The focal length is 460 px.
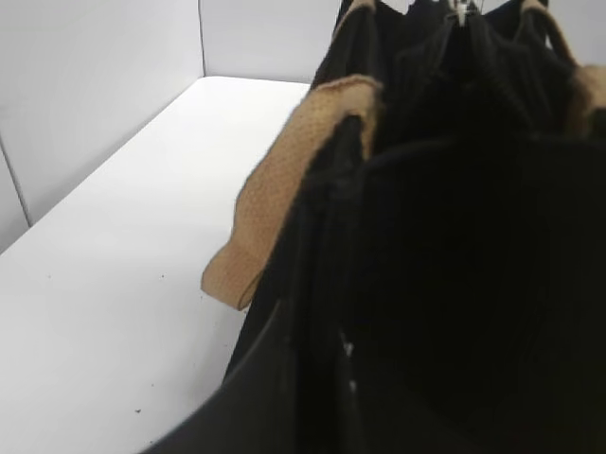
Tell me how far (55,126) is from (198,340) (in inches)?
9.48

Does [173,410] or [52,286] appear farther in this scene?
[52,286]

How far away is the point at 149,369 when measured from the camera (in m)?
0.265

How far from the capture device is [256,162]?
47.6 cm

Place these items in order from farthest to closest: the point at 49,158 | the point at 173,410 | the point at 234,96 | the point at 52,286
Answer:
the point at 234,96
the point at 49,158
the point at 52,286
the point at 173,410

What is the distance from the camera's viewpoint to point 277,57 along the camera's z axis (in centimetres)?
65.9

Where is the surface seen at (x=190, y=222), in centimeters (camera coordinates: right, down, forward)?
(-9.3, 0.9, 38.7)

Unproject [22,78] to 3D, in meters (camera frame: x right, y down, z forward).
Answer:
(-0.214, -0.102, 0.358)

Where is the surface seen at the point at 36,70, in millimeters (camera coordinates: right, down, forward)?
(-210, -111, 371)

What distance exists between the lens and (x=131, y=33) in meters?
0.487

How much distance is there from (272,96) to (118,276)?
375 mm

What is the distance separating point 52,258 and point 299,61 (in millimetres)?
435

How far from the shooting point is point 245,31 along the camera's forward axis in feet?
2.124

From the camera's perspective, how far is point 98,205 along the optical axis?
40.6cm

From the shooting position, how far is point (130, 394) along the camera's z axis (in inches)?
9.89

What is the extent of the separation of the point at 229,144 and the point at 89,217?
17.2 centimetres

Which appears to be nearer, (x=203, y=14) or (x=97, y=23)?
(x=97, y=23)

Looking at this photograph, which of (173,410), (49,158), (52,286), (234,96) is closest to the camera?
(173,410)

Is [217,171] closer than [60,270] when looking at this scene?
No

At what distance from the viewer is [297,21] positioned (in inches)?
24.70

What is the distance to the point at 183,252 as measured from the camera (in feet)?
1.164

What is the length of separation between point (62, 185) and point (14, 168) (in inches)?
2.22

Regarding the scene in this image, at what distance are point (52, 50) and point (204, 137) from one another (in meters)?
0.175
